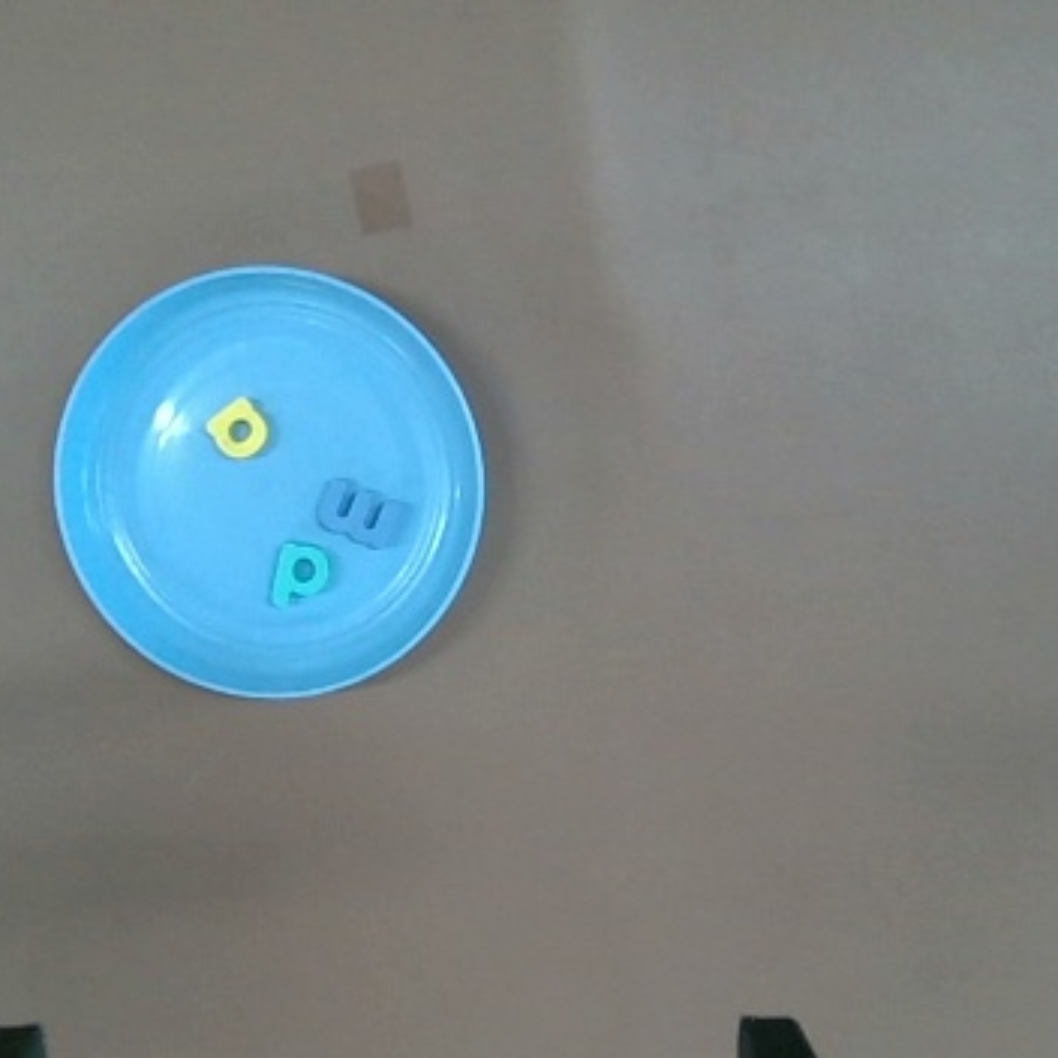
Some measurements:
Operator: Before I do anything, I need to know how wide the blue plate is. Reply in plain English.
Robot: Around 19.6 centimeters across.
